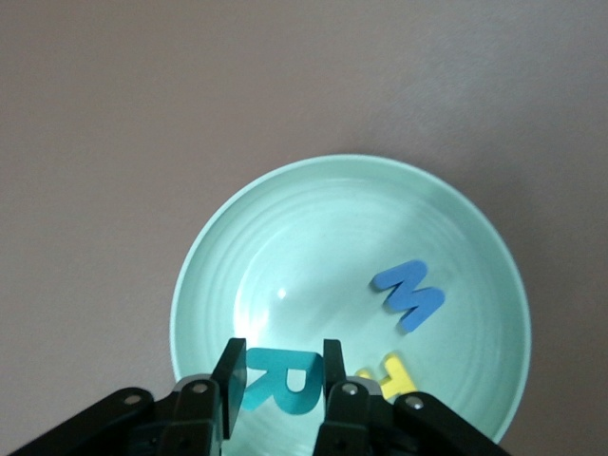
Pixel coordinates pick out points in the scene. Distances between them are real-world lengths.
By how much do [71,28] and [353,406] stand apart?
11.66 inches

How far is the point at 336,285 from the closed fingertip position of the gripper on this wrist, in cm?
7.7

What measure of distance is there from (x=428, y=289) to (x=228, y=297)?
123mm

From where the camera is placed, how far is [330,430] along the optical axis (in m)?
0.09

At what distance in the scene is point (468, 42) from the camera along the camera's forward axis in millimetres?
234

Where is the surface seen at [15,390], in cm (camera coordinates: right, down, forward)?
(-19.3, 10.6, 24.3)

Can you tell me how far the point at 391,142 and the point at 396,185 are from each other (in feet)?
0.12

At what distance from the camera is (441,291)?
22.0cm

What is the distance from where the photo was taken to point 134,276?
0.792 ft

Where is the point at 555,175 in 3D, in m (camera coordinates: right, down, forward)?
(0.155, -0.035, 0.227)

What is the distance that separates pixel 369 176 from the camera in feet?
0.71

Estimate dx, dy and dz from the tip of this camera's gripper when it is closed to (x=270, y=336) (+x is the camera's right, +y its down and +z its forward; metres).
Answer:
(-0.013, 0.003, 0.066)

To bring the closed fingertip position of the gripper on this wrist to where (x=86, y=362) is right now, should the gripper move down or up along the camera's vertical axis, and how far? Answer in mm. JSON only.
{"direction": "down", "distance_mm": 24}

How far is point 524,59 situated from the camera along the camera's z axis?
9.11 inches

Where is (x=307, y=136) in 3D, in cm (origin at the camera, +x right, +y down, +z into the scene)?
(0.0, -6.2, 23.8)

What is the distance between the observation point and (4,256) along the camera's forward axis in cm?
24.7

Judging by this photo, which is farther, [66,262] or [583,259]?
[66,262]

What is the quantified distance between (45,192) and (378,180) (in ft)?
0.73

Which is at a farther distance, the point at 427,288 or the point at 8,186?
the point at 8,186

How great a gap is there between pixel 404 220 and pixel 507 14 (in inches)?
5.87

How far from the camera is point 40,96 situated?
0.25 metres

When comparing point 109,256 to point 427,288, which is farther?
point 109,256

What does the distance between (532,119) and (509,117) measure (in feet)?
0.05

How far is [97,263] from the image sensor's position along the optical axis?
0.24 metres

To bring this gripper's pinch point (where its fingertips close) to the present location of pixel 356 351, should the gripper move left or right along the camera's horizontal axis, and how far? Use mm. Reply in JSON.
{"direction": "right", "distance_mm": 41}
